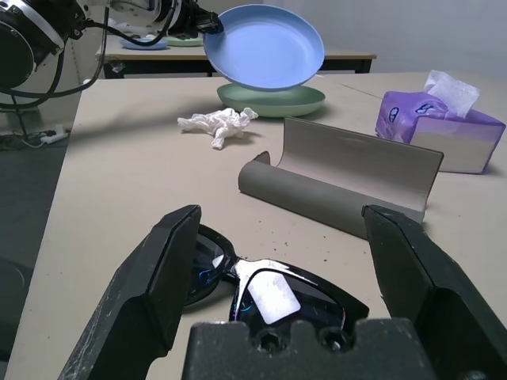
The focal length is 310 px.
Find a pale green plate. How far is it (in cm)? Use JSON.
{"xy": [273, 98], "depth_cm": 56.1}
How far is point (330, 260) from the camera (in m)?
0.214
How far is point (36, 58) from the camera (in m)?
0.330
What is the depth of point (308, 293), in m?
0.161
